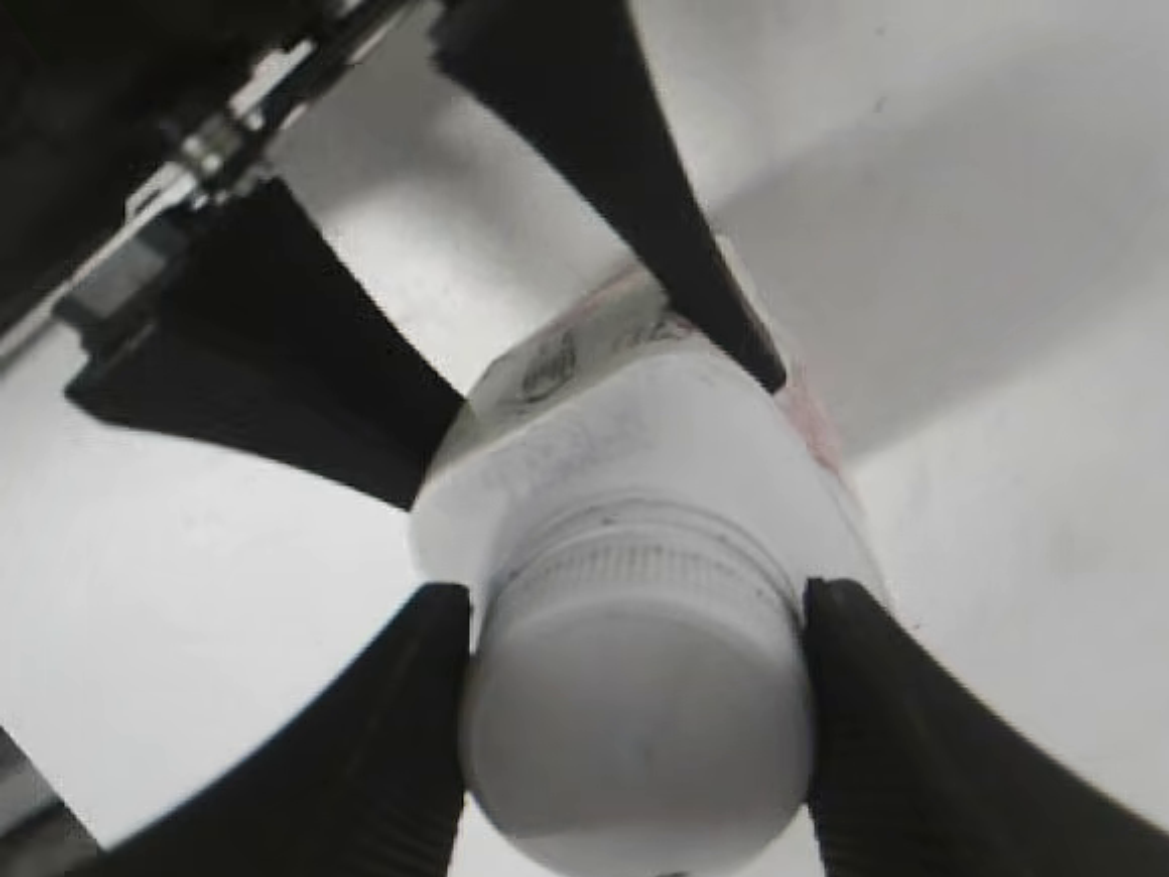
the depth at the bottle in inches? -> 4.4
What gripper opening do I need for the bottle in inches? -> 2.0
